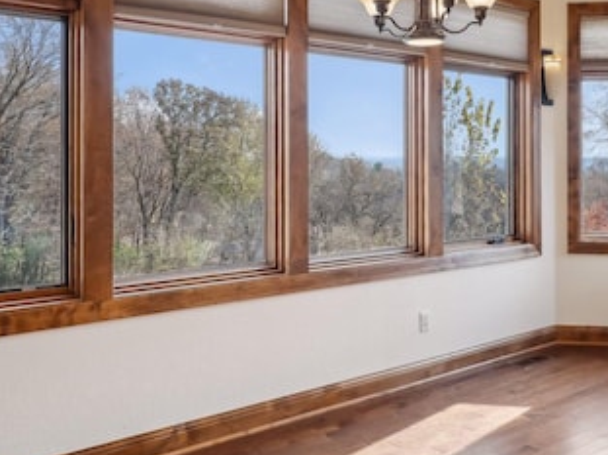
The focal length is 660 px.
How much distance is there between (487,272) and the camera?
14.6 ft

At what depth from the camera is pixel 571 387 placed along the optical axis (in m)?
4.00

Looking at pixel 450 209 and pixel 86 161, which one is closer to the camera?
pixel 86 161

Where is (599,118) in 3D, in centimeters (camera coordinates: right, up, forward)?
(222, 82, 478)

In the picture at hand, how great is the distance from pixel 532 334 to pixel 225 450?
2.52m

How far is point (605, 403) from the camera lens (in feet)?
12.2

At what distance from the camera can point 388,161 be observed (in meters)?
4.04

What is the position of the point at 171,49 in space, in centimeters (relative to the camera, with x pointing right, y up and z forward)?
(-64, 87, 319)

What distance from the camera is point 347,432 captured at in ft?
11.4

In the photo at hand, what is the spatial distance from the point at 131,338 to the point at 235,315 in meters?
0.52

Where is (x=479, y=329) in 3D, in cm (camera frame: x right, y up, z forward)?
(118, -67, 443)

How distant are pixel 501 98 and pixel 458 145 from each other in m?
0.57

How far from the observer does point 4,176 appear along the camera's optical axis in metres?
2.83

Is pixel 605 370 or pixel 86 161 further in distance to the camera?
pixel 605 370

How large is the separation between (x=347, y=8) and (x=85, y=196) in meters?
1.76

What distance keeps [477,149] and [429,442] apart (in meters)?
2.06

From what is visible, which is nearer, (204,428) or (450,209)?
(204,428)

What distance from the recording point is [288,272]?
3.51 meters

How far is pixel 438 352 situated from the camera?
13.8 ft

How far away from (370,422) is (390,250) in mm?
1026

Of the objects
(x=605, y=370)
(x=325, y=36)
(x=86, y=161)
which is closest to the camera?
(x=86, y=161)

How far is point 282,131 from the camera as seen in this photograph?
3.48 meters

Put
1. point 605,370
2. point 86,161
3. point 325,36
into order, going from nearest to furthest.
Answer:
point 86,161 → point 325,36 → point 605,370
